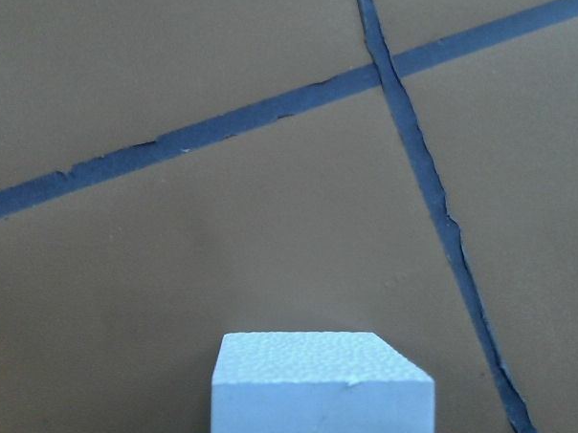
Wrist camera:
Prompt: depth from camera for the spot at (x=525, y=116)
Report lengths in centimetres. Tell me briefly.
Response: The z-distance from the camera to the spot at (x=525, y=116) is 18.7 centimetres.

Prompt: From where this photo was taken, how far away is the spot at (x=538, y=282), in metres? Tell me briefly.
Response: The spot at (x=538, y=282) has a depth from the camera of 0.185 metres.

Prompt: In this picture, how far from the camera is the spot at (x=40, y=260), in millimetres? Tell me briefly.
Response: The z-distance from the camera to the spot at (x=40, y=260) is 169 millimetres.

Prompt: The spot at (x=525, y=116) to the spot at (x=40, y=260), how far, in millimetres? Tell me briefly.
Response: The spot at (x=40, y=260) lies at a distance from the spot at (x=525, y=116) of about 204 millimetres.

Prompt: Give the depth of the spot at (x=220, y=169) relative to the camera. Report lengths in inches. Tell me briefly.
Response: The depth of the spot at (x=220, y=169) is 6.9 inches.

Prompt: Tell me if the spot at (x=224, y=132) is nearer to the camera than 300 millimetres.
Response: yep

